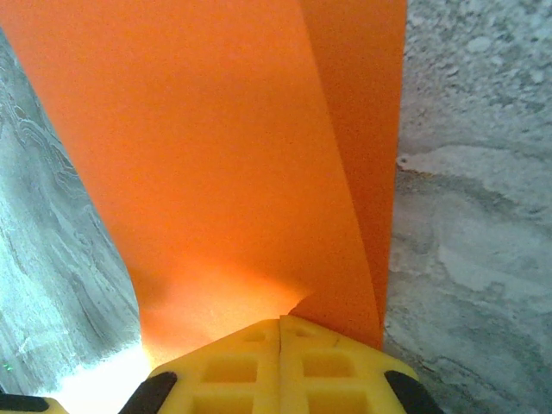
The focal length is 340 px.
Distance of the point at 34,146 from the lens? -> Somewhere near 17.8 centimetres.
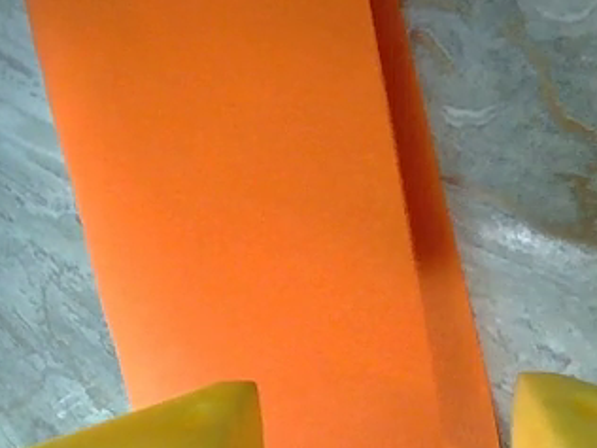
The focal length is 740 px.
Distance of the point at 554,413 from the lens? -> Somewhere near 7.9 centimetres.
